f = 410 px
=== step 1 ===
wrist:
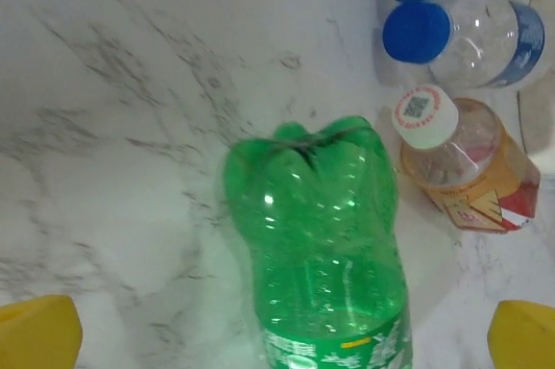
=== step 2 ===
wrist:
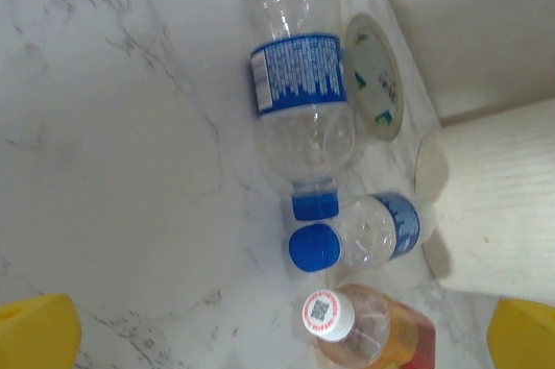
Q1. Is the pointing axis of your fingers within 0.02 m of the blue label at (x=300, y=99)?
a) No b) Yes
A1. b)

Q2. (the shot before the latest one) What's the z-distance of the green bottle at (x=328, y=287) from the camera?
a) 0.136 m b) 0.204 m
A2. a)

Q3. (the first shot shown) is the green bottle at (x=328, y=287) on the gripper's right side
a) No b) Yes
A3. b)

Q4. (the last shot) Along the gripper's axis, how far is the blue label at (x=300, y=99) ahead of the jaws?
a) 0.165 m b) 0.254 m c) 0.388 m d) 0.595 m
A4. a)

